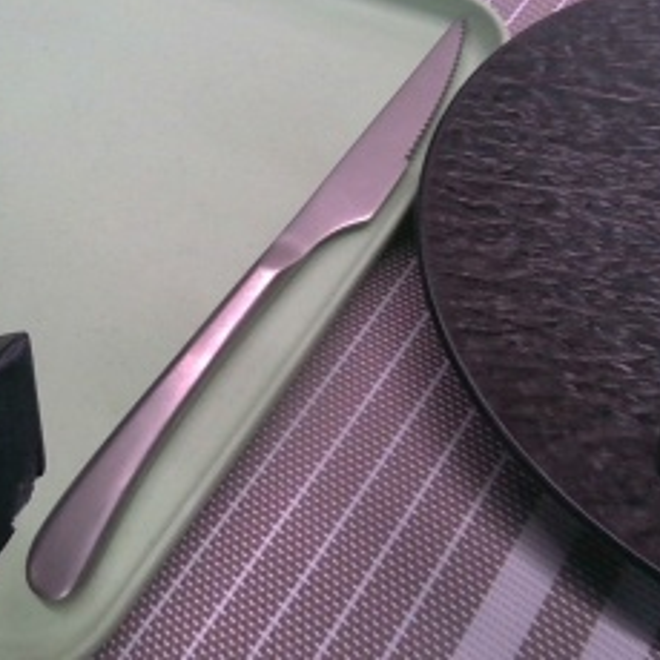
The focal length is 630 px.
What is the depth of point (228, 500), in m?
0.17
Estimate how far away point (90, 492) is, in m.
0.17
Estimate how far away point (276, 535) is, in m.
0.16
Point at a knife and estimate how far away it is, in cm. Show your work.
Location: (256, 285)
Edge pixels: (32, 587), (461, 51)
Size in pixels = sqrt((461 - 32)**2 + (587 - 51)**2) = 687 px
Physical size ~ 21.9 cm
Depth = focal length * physical size / size in pixels = 630 * 21.9 / 687 = 20.1 cm
